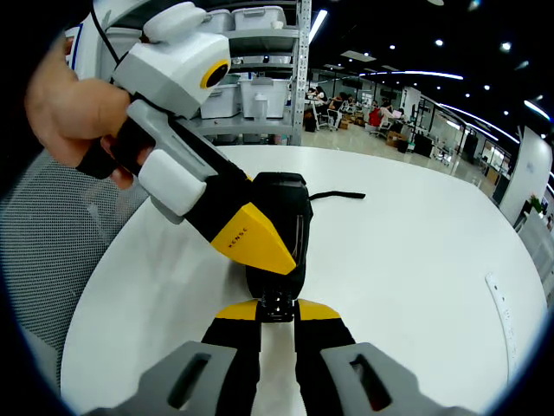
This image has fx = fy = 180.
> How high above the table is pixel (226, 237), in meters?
It's 0.08 metres up.
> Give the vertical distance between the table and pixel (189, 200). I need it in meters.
It's 0.10 metres up.
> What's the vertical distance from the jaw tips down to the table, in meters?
The drop is 0.02 metres.
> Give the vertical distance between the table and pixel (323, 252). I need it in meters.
Its height is 0.00 metres.
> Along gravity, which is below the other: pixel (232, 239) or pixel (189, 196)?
It's pixel (232, 239).
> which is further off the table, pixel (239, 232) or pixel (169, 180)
Pixel (169, 180) is higher.
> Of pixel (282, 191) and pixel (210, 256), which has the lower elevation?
It's pixel (210, 256).
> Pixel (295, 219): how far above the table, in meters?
It's 0.07 metres up.
